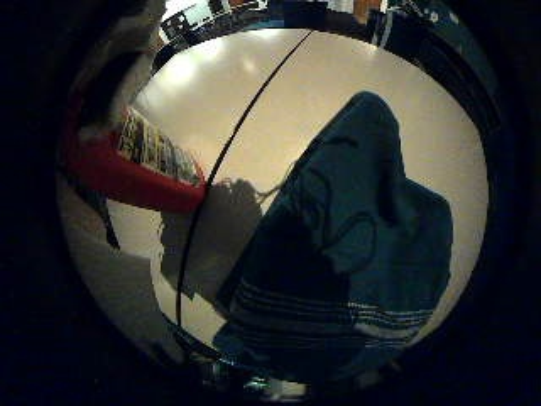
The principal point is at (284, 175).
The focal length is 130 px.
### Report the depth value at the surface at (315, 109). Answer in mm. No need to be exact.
Somewhere near 160 mm.

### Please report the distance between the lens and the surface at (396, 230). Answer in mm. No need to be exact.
Maybe 99 mm.

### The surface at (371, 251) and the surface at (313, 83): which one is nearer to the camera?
The closer one is the surface at (371, 251).

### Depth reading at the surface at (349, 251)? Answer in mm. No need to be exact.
Maybe 97 mm.

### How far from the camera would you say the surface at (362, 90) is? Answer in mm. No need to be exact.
That's 169 mm.

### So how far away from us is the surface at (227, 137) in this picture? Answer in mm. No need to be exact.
Somewhere near 154 mm.

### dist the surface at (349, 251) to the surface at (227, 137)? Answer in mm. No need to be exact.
It's about 189 mm.

